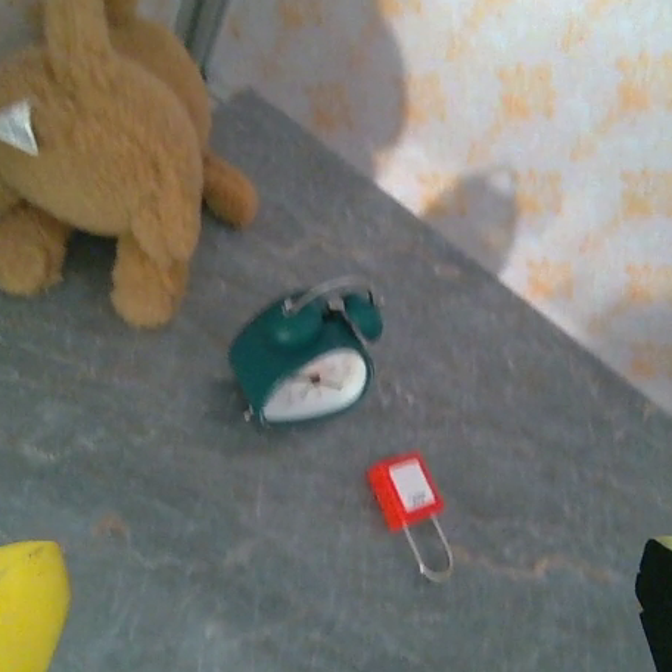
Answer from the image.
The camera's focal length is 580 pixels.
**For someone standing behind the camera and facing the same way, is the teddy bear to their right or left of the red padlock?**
Left.

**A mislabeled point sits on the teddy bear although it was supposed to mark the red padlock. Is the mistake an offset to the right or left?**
Left.

